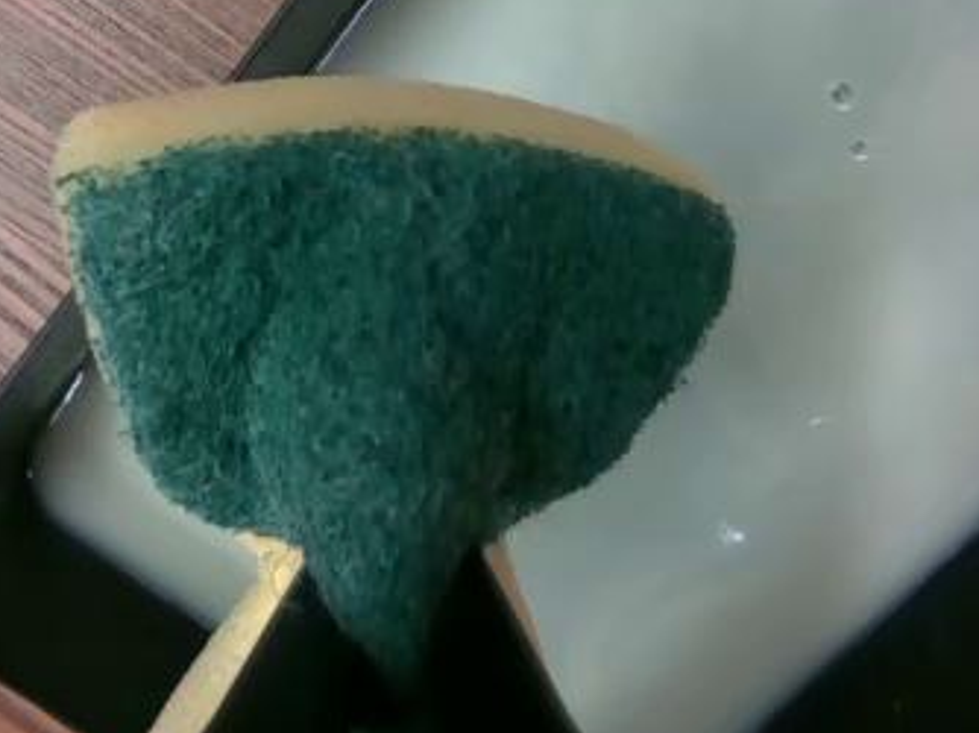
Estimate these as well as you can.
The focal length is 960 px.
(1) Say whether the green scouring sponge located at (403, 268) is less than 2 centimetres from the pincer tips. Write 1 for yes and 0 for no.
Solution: 0
